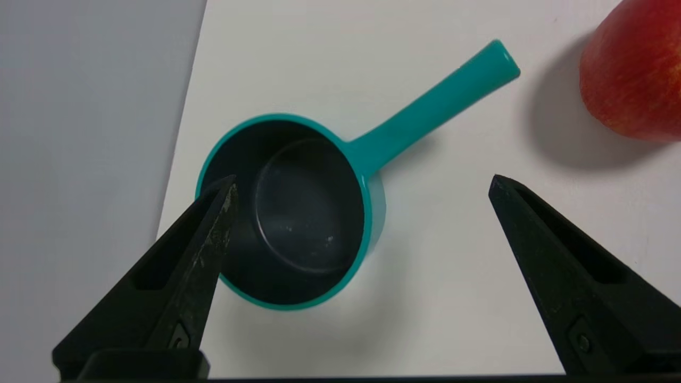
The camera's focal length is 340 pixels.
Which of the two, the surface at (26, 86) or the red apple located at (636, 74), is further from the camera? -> The surface at (26, 86)
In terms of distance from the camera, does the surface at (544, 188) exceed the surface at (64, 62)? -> No
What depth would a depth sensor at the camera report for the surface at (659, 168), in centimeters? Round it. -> 19 cm
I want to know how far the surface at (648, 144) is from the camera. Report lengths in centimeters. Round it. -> 19 cm
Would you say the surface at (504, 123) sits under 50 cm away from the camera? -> Yes
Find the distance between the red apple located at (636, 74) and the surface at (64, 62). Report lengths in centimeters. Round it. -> 45 cm
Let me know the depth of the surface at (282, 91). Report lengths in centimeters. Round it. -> 26 cm
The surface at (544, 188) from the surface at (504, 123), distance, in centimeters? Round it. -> 5 cm
